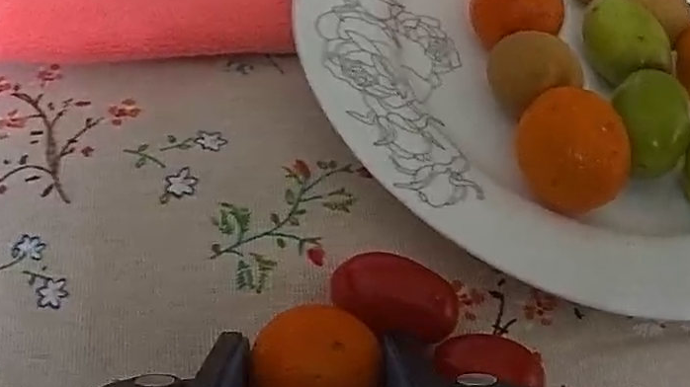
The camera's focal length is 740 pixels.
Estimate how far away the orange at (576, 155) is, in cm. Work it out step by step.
Real span ≈ 3.5 cm
Edges: (545, 91), (600, 205)
Span in the image = √((600 - 545)² + (205 - 91)²) = 127 px
Distance = focal length × real span / span in the image = 740 × 3.5 / 127 = 20.4 cm
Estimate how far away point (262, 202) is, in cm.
20.4
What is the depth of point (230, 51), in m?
0.239
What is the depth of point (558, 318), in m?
0.186
